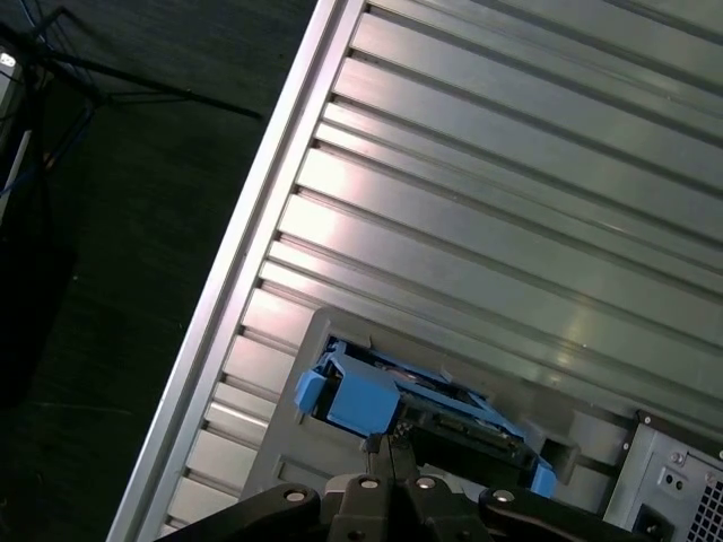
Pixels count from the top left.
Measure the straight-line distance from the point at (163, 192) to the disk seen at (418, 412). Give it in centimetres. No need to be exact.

The direct distance between the point at (163, 192) and the disk seen at (418, 412) works out to 115 cm.

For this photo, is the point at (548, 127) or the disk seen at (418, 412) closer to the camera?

Looking at the point at (548, 127) and the disk seen at (418, 412), what sits nearer the lens is the disk seen at (418, 412).

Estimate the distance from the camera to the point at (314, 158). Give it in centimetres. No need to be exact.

The distance between the lens and the point at (314, 158) is 35 cm.

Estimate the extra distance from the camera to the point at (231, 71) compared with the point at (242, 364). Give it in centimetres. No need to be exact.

The front-to-back separation from the point at (242, 364) back to the point at (231, 71) is 84 cm.

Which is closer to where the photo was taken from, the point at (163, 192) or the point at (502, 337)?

The nearer to the camera, of the point at (163, 192) and the point at (502, 337), is the point at (502, 337).

